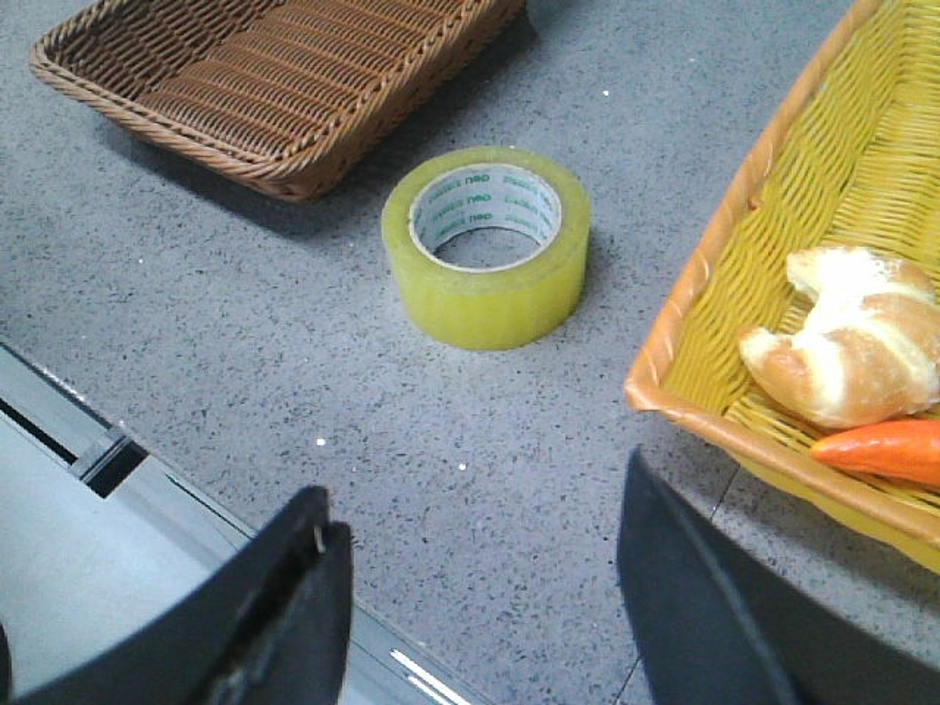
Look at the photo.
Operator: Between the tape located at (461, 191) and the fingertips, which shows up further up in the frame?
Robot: The tape located at (461, 191)
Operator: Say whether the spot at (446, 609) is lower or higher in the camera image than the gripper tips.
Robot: Lower
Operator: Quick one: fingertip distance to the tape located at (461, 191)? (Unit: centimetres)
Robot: Approx. 32.4 cm
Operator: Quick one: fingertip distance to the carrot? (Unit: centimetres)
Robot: Approx. 25.3 cm
